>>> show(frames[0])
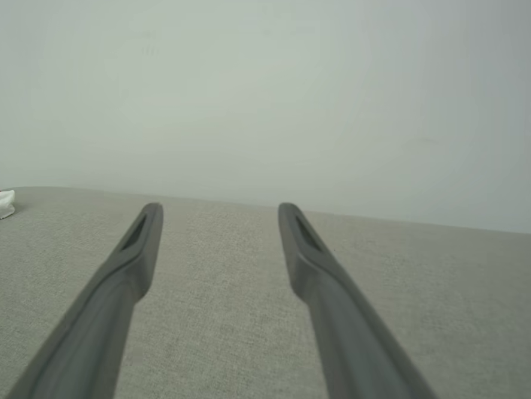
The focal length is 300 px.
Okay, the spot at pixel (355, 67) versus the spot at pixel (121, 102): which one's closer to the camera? the spot at pixel (355, 67)
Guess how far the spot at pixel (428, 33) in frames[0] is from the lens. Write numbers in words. fifty centimetres
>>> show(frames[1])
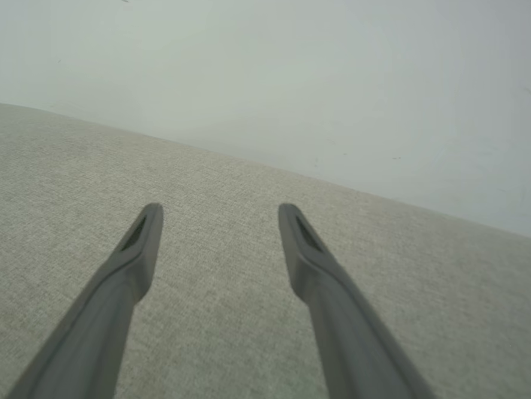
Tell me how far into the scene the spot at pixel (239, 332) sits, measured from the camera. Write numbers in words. thirteen centimetres
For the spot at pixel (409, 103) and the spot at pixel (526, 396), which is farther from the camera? the spot at pixel (409, 103)
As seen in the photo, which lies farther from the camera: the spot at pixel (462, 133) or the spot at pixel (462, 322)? the spot at pixel (462, 133)
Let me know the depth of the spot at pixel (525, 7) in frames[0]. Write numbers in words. forty-six centimetres
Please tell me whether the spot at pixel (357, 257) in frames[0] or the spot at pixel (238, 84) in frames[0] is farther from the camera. the spot at pixel (238, 84) in frames[0]
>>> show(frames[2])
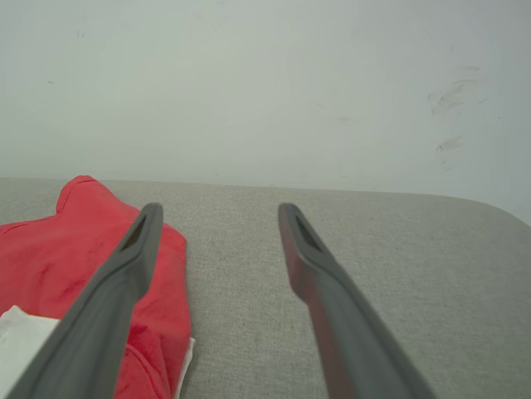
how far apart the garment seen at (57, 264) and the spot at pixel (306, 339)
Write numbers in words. twenty-one centimetres
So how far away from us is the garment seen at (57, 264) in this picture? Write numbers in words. twenty-one centimetres
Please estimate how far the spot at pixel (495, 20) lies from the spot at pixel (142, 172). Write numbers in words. seventy-five centimetres
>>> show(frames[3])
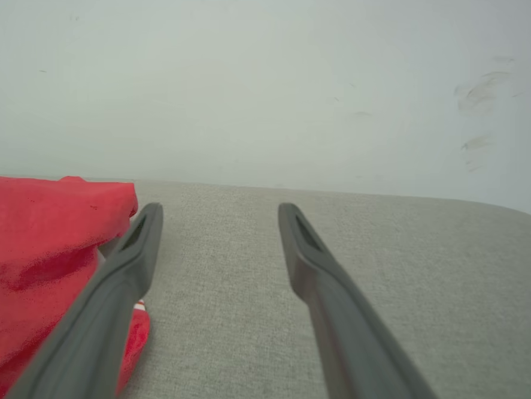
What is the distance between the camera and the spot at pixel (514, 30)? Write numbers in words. forty-nine centimetres
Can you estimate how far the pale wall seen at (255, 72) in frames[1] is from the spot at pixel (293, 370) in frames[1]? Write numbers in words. forty-four centimetres
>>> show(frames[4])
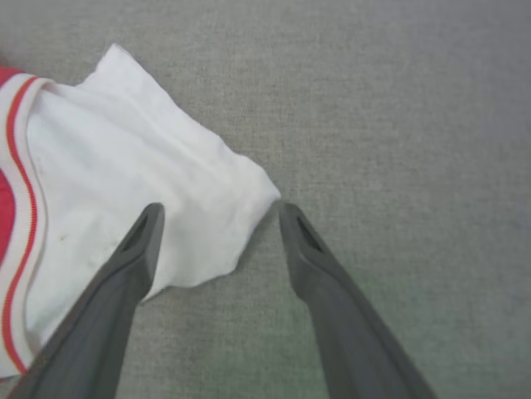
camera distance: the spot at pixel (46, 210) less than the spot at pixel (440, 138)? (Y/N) Y
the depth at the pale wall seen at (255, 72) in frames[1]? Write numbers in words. forty-six centimetres
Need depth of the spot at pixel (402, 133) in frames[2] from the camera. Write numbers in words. sixty-three centimetres
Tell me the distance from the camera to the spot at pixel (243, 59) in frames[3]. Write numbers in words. fifty-three centimetres
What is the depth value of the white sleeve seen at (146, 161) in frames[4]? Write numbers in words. twelve centimetres
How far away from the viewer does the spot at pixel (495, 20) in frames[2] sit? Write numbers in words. fifty-three centimetres
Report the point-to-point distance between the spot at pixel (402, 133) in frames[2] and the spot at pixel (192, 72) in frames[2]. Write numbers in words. forty-four centimetres
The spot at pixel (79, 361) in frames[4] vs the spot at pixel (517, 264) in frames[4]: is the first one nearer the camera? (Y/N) Y
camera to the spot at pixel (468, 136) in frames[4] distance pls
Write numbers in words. fifteen centimetres
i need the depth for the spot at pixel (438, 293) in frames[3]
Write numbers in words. twenty-seven centimetres
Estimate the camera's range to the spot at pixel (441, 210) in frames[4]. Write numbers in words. thirteen centimetres
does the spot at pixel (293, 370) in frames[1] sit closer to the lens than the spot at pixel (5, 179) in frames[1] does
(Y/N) Y
